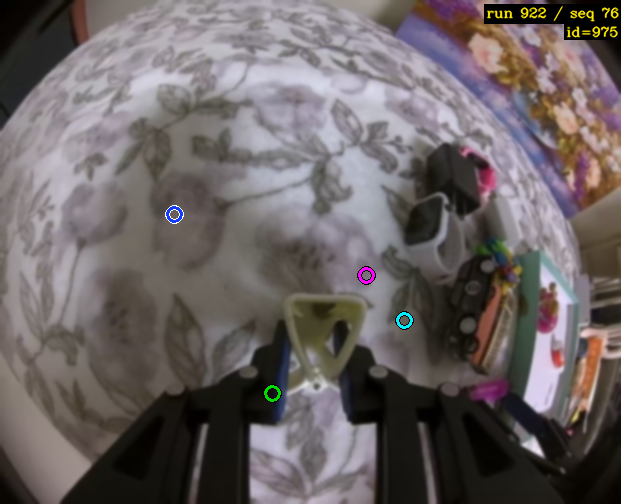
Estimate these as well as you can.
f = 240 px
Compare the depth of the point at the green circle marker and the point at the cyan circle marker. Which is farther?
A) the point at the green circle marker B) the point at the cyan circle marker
B

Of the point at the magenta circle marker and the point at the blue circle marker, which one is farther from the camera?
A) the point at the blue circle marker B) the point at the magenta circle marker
B

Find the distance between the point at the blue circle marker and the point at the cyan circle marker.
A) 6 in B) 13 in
A

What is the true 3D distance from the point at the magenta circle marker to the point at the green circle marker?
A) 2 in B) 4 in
B

